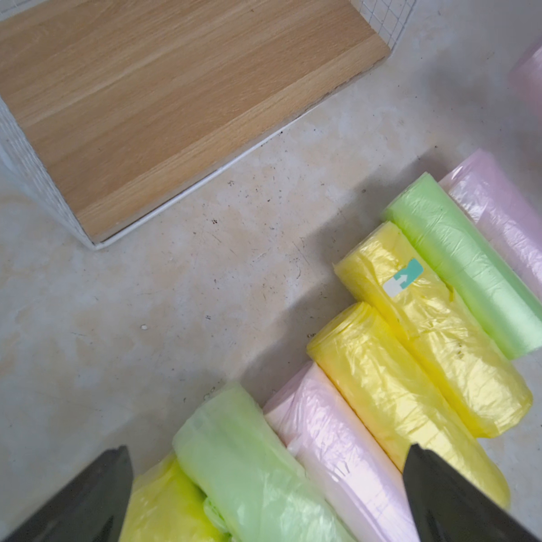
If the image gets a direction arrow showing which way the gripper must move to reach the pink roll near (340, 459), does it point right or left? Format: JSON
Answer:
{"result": "right"}
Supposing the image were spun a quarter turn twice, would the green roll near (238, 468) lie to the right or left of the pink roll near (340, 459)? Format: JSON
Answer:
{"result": "right"}
